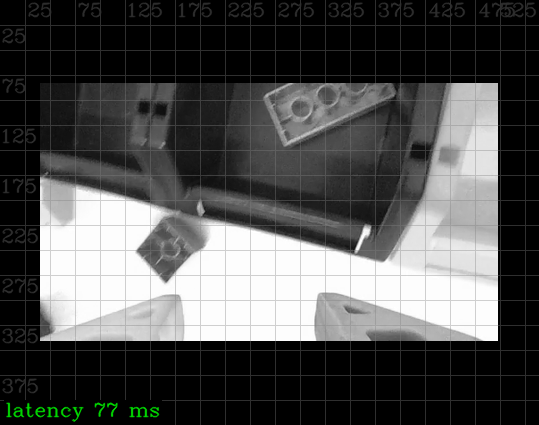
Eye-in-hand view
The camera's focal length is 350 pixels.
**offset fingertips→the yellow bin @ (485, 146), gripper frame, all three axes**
Right by 5.2 in, then up by 0.3 in, then forward by 4.4 in.

